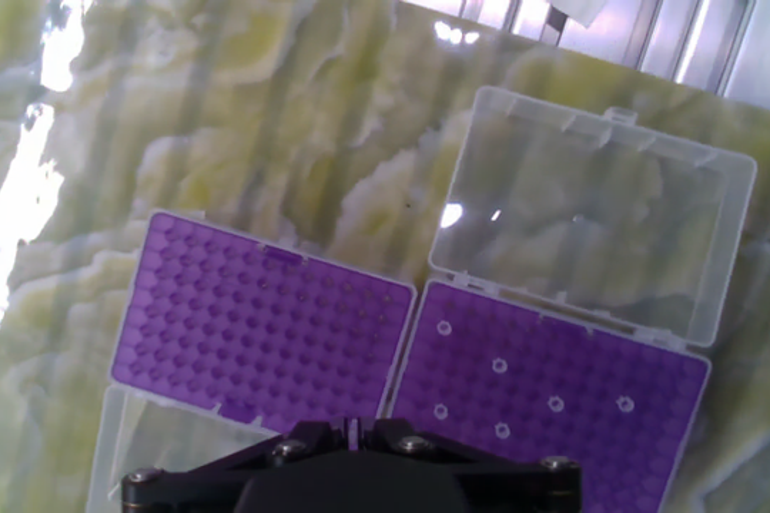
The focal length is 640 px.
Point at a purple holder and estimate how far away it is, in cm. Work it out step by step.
Location: (525, 384)
Edges: (403, 363), (682, 447)
Size in the image = sqrt((682 - 403)^2 + (447 - 363)^2) = 291 px
Physical size ≈ 12.1 cm
Depth = focal length * physical size / size in the image = 640 * 12.1 / 291 = 26.6 cm
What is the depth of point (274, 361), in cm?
28.5
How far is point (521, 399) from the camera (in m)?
0.273
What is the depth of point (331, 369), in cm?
28.3
